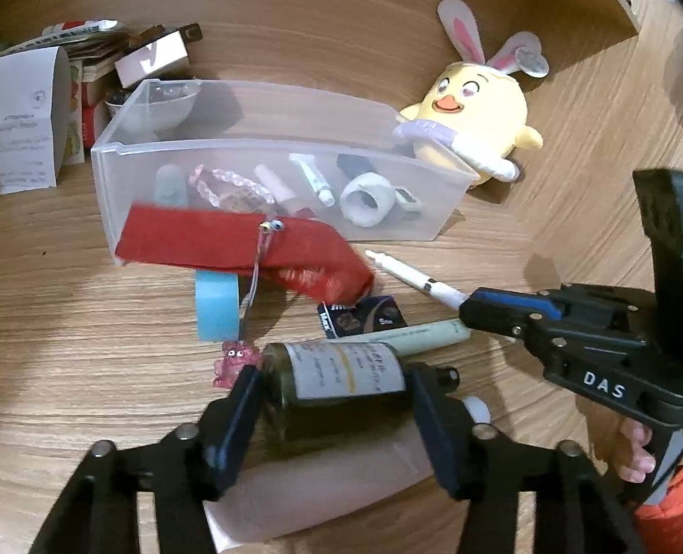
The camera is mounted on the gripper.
farther of pixel <280, 238> and pixel <284, 386> ... pixel <280, 238>
distant one of pixel <222, 514>, pixel <299, 201> ... pixel <299, 201>
pixel <222, 514> → pixel <280, 238> length ... 12.9 centimeters
pixel <520, 261> depth ... 30.7 centimeters
distance from camera to pixel <458, 148> ... 30.3 centimeters
3D dist pixel <520, 261> to pixel <299, 201> ... 25.9 centimeters
pixel <415, 69> distance from lens ... 36.8 centimeters
